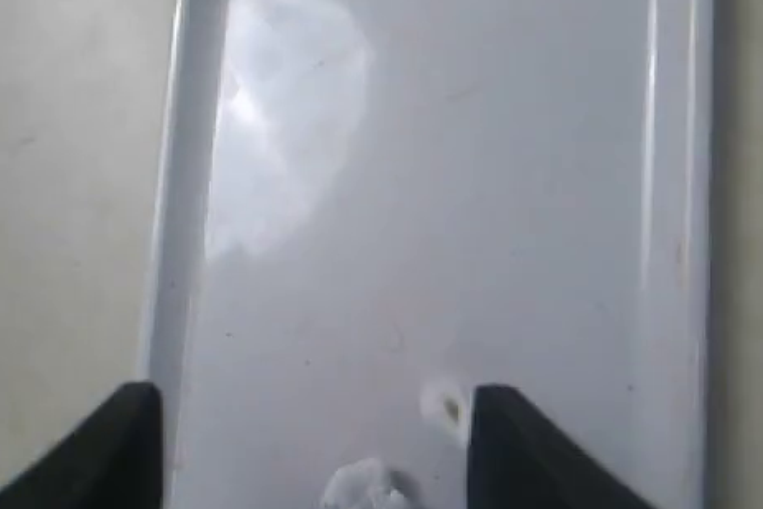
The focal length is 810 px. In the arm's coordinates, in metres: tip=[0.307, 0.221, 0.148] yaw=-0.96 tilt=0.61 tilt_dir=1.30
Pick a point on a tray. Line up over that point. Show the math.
Tray: pixel (435, 168)
Going straight down, the gripper lands at: (511, 374)
Gap right in the picture ≈ -0.026 m
Gap up in the picture ≈ 0.071 m
Picture right, in the arm's axes = (cos(yaw), sin(yaw)) = (cos(-0.96), sin(-0.96)) = (0.574, -0.819)
Picture up, in the arm's axes = (-sin(yaw), cos(yaw)) = (0.819, 0.574)
Move = gap right · picture right + gap up · picture up = -0.026 · (0.574, -0.819) + 0.071 · (0.819, 0.574) = (0.043, 0.062) m
New position = tip + move = (0.307, 0.221) + (0.043, 0.062) = (0.350, 0.283) m
Length of the move = √(0.043² + 0.062²) = 0.075 m
Lined up already (within 0.02 m)? 0.075 ≥ 0.02, so no
